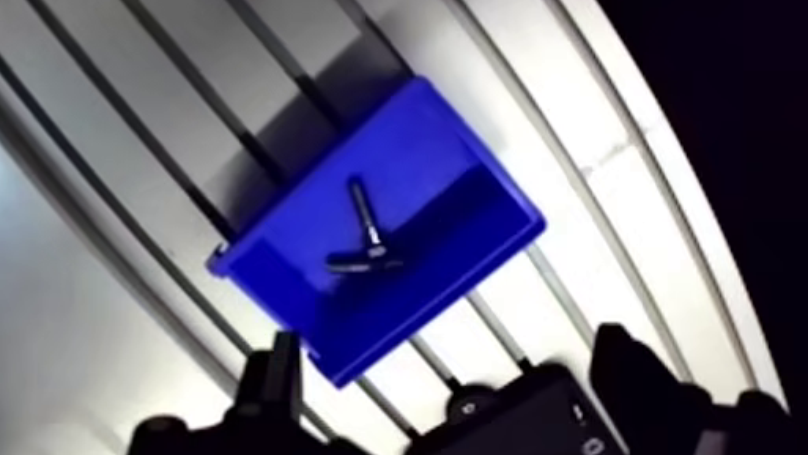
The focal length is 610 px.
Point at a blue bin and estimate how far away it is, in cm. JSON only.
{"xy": [421, 306], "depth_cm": 32.9}
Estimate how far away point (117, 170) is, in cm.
37.6
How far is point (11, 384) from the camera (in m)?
0.443
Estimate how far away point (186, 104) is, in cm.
35.7
